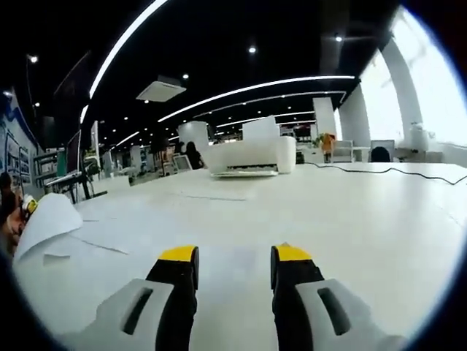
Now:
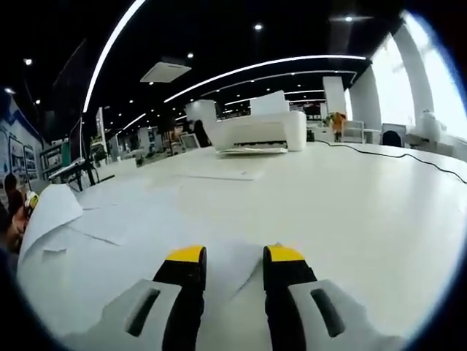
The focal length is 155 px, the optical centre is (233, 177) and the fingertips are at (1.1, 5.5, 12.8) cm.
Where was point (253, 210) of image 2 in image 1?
[246, 225]
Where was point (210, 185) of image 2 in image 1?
[205, 204]
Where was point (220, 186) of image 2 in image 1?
[214, 205]
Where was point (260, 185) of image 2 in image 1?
[253, 204]
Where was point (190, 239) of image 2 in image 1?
[185, 243]
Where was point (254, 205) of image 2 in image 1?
[247, 220]
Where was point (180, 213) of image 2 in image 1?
[178, 227]
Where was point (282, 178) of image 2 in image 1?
[272, 197]
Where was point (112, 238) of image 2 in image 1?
[115, 247]
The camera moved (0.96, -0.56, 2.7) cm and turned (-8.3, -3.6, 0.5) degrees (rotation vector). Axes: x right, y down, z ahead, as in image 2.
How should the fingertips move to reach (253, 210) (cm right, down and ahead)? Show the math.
Match in image 1: (246, 225)
Lens distortion: small
With the camera's turn undone = (246, 225) rotated by (8.3, 3.6, -0.5) degrees = (256, 201)
Parallax in y = 201 - 210 = -9 px, too small to triangulate
Depth ≈ 19.6 cm
Right of the camera = (x - centre x) · depth / focal length = (253 - 233) · 19.6 / 155 = 2.5 cm
Down from the camera = (y - centre y) · depth / focal length = (210 - 177) · 19.6 / 155 = 4.2 cm
Offset = (right, down, depth) - fingertips = (2.5, 4.2, 19.6) - (1.1, 5.5, 12.8) = (1.4, -1.3, 6.8) cm
Is that point where the fingertips would close? no
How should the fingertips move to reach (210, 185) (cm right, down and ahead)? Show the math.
Match in image 1: (205, 204)
Lens distortion: small
With the camera's turn undone = (205, 204) rotated by (8.3, 3.6, -0.5) degrees = (215, 181)
Parallax in x = 215 - 210 = 5 px, too small to triangulate
Depth ≈ 31.6 cm
Right of the camera = (x - centre x) · depth / focal length = (210 - 233) · 31.6 / 155 = -4.7 cm
Down from the camera = (y - centre y) · depth / focal length = (185 - 177) · 31.6 / 155 = 1.6 cm
Offset = (right, down, depth) - fingertips = (-4.7, 1.6, 31.6) - (1.1, 5.5, 12.8) = (-5.8, -3.9, 18.8) cm
Is that point where the fingertips would close? no
